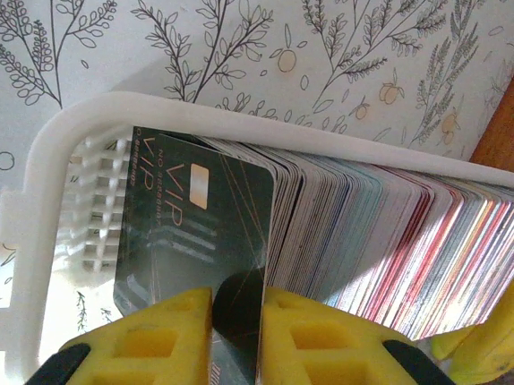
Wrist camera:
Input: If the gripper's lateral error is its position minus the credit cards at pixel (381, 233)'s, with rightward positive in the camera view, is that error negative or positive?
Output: Negative.
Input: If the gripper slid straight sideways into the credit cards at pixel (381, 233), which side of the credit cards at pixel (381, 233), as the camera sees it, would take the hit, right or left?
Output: Left.
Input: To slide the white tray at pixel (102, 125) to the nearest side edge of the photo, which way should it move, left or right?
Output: Left.
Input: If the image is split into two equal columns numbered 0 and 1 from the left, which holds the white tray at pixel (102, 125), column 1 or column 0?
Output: Column 0.
